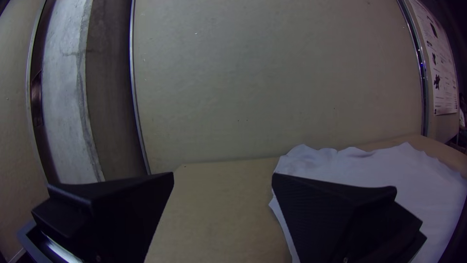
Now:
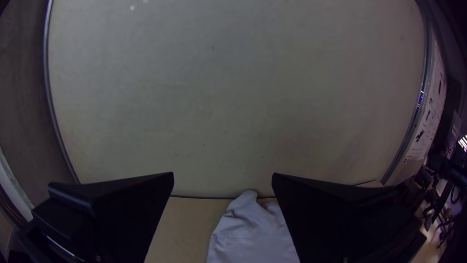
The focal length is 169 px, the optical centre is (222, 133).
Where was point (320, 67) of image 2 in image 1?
[314, 34]
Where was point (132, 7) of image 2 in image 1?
[192, 23]
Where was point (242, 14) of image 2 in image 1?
[256, 16]
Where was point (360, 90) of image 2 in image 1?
[353, 43]
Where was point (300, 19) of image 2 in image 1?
[289, 10]
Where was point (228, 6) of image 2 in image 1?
[247, 13]
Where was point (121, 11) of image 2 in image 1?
[186, 26]
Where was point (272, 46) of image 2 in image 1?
[278, 29]
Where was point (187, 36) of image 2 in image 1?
[229, 33]
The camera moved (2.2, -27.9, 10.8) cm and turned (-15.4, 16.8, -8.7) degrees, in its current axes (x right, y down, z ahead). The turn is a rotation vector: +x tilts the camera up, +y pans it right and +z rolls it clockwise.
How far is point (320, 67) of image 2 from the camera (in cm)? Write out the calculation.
Same point in image 1: (314, 34)
Lens distortion: too large to triangulate
Estimated depth ≈ 33.4 cm
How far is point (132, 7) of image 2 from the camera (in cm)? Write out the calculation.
Same point in image 1: (192, 23)
Lens distortion: too large to triangulate
Estimated depth ≈ 23.1 cm
